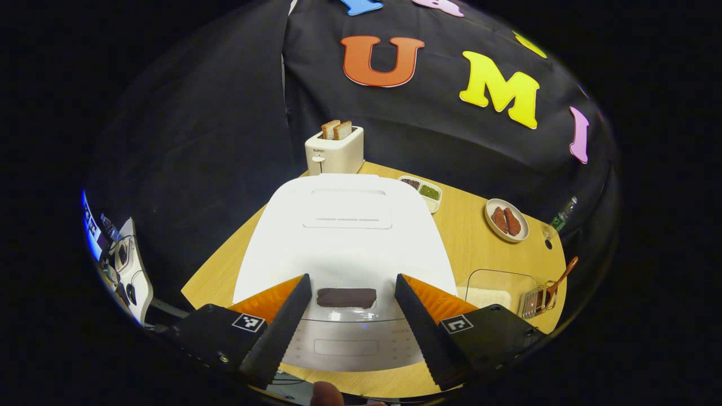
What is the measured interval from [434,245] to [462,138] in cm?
54.3

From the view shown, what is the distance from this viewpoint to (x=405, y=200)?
242 millimetres

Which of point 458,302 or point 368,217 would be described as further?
point 368,217

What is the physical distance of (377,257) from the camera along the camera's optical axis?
0.174 meters

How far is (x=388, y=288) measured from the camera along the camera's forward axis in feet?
0.485

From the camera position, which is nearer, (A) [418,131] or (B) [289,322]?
(B) [289,322]

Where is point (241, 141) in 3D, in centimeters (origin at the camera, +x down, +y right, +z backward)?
(-28.4, -45.8, -54.2)

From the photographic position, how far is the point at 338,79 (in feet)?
1.668

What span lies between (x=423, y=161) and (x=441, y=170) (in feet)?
0.273

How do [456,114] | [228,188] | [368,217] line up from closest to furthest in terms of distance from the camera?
[368,217], [456,114], [228,188]

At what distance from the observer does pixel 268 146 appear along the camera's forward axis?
65.7 centimetres

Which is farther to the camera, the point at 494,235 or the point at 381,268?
the point at 494,235

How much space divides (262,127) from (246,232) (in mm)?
498

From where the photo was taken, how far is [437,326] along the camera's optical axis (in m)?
0.069

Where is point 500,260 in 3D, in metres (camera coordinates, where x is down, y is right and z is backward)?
(0.153, 0.351, -0.325)

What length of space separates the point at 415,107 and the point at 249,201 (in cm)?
80.8

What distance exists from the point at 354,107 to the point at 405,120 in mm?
195

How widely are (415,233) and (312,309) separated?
0.143 meters

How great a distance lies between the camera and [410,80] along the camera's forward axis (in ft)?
1.477

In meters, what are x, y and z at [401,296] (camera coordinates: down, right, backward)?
(0.083, 0.034, -0.126)

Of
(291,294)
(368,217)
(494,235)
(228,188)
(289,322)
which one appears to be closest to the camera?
(289,322)

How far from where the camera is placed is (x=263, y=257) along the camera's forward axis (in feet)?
0.522

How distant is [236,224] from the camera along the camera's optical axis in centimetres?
69.4
